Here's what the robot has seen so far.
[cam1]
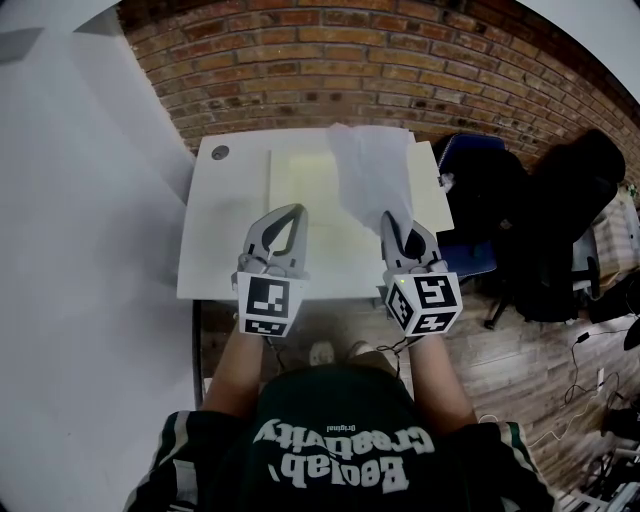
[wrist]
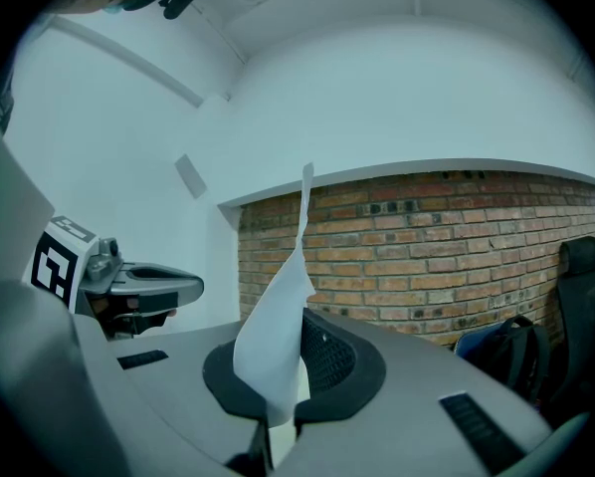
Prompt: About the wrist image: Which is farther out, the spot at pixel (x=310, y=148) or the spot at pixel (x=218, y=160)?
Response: spot at pixel (x=218, y=160)

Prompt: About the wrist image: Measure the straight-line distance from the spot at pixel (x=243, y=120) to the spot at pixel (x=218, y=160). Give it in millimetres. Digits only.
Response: 290

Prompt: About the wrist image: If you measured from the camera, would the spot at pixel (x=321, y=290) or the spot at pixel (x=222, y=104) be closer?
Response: spot at pixel (x=321, y=290)

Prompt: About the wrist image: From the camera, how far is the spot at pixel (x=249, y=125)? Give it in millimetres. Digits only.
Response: 699

